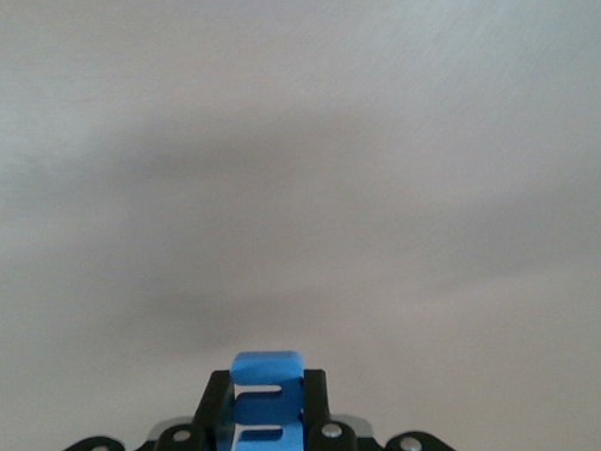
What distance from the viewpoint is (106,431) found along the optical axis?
29.7 cm

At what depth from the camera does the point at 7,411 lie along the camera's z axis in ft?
0.968

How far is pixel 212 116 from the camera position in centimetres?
23.7

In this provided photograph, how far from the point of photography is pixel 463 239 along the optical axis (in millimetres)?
250

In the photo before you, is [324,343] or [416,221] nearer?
[416,221]

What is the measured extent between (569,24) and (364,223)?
0.448 ft

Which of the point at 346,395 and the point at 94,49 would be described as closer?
the point at 94,49

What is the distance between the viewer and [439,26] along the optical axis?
0.220 m

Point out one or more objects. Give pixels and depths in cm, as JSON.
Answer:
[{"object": "blue letter", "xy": [267, 409], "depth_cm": 14.4}]

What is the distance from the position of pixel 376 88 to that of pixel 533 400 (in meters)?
0.208

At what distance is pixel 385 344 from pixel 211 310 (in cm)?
10.3

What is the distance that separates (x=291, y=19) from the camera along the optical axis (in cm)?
22.2

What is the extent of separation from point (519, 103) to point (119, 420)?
0.981 ft

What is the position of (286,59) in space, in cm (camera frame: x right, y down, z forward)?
(-0.7, -8.2, 22.7)

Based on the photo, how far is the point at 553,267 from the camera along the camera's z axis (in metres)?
0.253

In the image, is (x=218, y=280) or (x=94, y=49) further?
(x=218, y=280)

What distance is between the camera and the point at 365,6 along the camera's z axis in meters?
0.219

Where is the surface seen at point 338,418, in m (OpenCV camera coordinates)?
(0.023, 0.118, 0.281)
